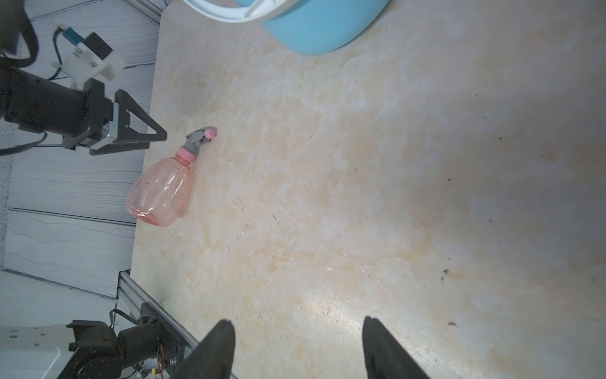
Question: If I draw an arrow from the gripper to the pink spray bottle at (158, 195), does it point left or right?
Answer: Left

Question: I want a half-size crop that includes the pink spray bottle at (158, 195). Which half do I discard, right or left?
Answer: Right

